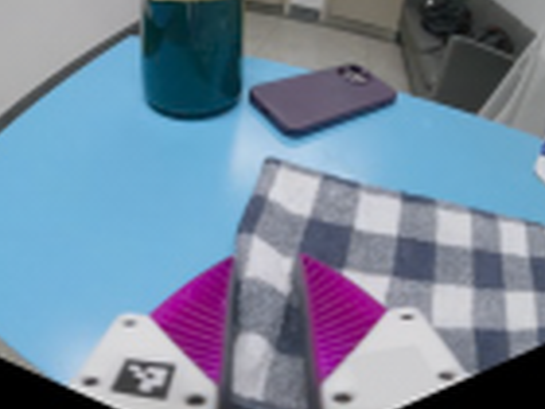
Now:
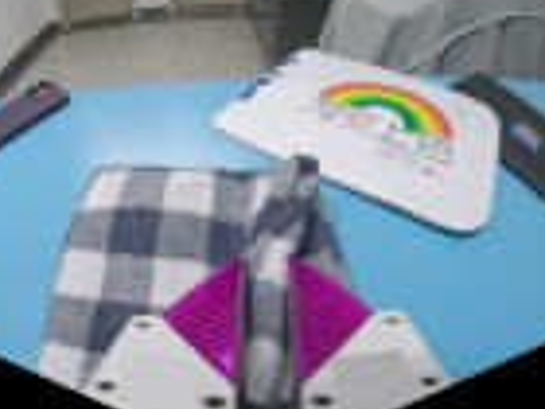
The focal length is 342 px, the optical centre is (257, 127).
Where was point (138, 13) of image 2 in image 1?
[289, 8]
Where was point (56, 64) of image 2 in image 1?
hidden
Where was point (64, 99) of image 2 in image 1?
[392, 97]
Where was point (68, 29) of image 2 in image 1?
hidden
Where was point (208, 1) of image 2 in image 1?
[359, 18]
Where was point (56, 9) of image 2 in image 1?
out of view
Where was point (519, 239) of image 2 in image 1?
out of view
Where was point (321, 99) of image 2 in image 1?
out of view
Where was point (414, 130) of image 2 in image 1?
out of view
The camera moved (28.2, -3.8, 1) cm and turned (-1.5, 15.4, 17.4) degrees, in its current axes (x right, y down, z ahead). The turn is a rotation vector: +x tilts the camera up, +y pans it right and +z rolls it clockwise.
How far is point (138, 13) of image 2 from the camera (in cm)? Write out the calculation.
Match in image 1: (289, 8)
Lens distortion: too large to triangulate
Depth by eye ~ 328.4 cm
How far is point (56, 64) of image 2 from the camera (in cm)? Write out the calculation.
Match in image 1: hidden, so can't triangulate
Depth by eye ~ 259.0 cm
